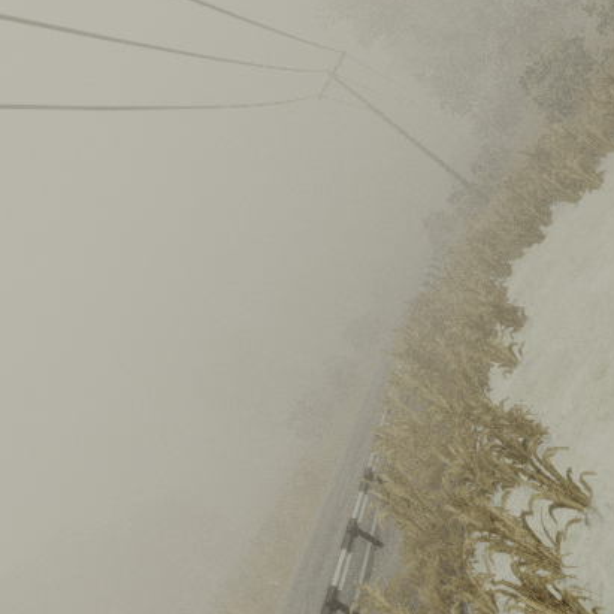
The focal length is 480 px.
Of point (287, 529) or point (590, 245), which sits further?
point (287, 529)

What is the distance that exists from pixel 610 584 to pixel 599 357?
14.7 ft

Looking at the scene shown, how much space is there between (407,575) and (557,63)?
19.3 meters

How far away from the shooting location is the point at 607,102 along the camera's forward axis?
1191cm

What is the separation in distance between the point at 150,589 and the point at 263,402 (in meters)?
23.7

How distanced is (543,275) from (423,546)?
8899 mm

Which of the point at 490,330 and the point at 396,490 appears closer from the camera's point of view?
the point at 396,490

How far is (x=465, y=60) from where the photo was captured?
95.2 ft

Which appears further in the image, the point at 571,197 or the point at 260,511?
the point at 260,511

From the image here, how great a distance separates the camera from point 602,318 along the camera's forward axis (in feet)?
31.1

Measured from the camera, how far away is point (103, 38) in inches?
390

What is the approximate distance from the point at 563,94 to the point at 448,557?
18.2 metres

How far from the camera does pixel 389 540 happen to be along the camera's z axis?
36.9 ft

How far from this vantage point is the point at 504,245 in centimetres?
1578

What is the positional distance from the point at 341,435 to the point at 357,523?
18.2 m

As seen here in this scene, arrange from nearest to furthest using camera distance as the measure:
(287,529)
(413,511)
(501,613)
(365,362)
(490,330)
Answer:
(501,613) < (413,511) < (490,330) < (287,529) < (365,362)

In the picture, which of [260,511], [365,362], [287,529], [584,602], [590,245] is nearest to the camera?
[584,602]

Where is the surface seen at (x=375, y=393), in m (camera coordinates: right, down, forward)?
(3.81, 4.71, 25.28)
